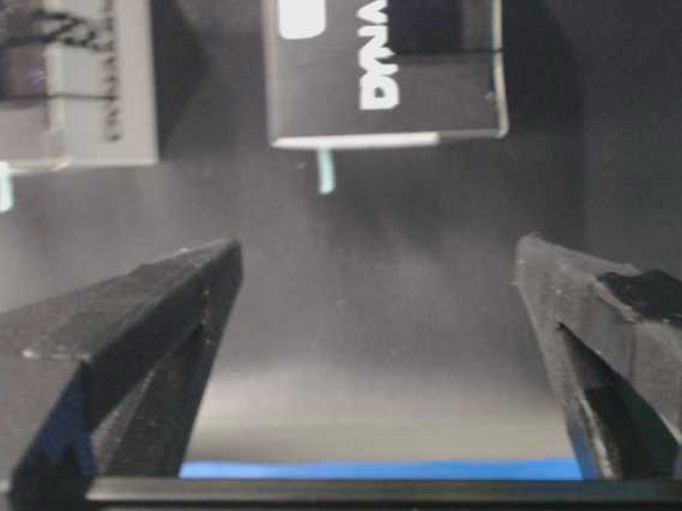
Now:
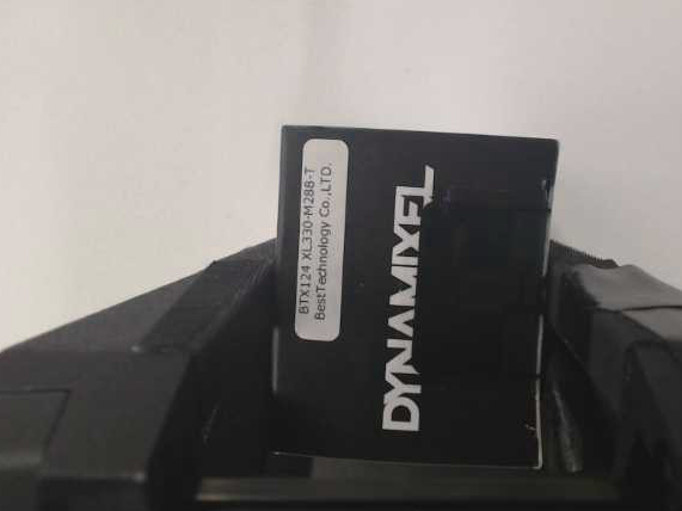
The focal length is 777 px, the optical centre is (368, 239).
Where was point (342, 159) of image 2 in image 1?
out of view
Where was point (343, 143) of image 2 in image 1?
out of view
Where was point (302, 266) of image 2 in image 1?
out of view
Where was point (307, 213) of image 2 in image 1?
out of view
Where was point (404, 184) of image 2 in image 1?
out of view
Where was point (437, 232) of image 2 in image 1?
out of view
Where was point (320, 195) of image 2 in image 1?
out of view
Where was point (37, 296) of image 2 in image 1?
out of view
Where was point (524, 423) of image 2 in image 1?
moved
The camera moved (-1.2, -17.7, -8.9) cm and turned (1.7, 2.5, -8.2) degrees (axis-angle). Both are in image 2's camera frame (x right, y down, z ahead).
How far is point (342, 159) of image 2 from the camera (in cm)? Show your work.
In image 1: out of view, so can't triangulate
Depth by eye ≈ 13.3 cm
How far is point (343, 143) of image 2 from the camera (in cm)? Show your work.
In image 1: out of view, so can't triangulate
Depth by eye ≈ 13.3 cm
